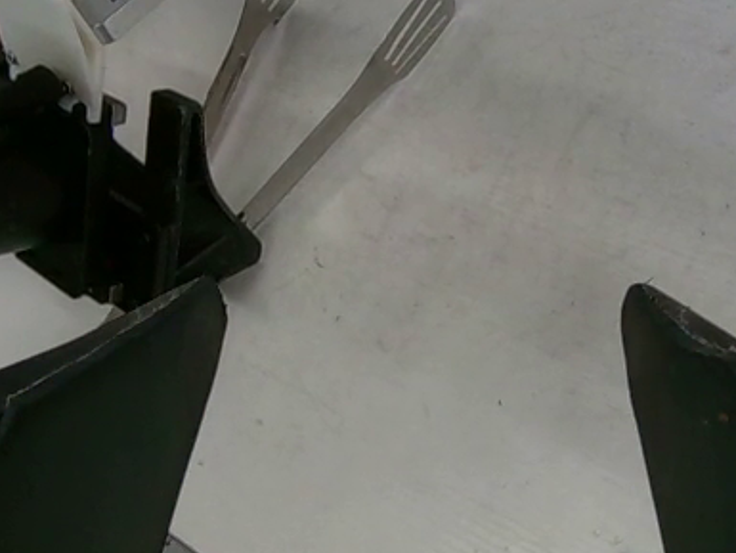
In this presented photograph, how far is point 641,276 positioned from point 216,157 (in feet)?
0.83

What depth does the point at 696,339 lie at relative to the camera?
0.11 meters

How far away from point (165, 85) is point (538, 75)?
0.778ft

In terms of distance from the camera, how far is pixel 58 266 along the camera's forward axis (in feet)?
1.10

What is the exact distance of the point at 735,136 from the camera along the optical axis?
342mm

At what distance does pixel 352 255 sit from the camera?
0.40 m

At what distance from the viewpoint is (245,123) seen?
0.45 metres

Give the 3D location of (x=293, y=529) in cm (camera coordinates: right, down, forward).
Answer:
(-3.5, 12.2, 37.9)

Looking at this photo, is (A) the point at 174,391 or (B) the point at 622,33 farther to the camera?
(B) the point at 622,33

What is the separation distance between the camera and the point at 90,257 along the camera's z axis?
324 mm

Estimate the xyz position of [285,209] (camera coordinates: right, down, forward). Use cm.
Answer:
(-4.5, -3.8, 42.4)

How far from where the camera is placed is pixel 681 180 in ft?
1.14

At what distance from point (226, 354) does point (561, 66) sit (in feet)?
0.78

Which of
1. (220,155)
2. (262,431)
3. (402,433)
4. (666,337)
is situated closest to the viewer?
(666,337)

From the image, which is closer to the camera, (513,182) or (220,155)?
(513,182)

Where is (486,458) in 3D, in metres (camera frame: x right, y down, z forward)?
(0.056, 0.084, 0.352)

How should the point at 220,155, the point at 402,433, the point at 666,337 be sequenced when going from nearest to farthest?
the point at 666,337 → the point at 402,433 → the point at 220,155

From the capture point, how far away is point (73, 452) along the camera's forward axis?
0.10m

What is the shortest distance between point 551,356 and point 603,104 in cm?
13.2

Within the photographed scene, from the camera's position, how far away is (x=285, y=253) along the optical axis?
16.44 inches

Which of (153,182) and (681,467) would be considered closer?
(681,467)

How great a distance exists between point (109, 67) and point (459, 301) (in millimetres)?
290

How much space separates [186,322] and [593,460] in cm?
25.0
